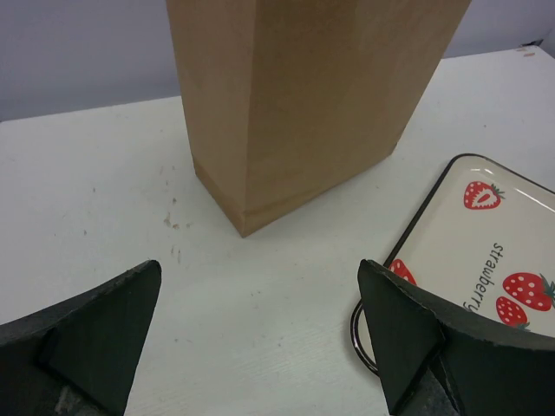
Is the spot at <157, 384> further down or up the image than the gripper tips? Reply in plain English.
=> In the image, the spot at <157, 384> appears further down.
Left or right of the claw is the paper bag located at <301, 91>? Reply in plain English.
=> Relative to the gripper, the paper bag located at <301, 91> is on the right.
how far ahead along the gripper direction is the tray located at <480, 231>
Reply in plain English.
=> Counting only the direction the gripper points, the tray located at <480, 231> is ahead of the jaw tips by 18.1 centimeters.
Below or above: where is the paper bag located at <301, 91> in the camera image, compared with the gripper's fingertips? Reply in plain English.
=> The paper bag located at <301, 91> appears above the gripper's fingertips in the camera image.
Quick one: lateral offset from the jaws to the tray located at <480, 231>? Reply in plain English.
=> Taken left-right from the claw, the tray located at <480, 231> is located 26.1 centimeters right.
